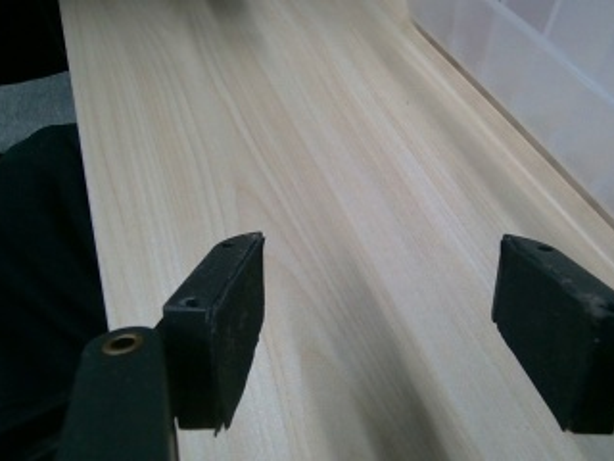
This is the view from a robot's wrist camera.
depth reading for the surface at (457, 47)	8 inches
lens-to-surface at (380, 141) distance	8 inches
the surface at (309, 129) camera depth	8 inches
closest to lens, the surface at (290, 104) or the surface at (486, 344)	the surface at (486, 344)
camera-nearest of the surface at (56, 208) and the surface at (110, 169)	the surface at (110, 169)
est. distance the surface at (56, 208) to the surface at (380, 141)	8 inches
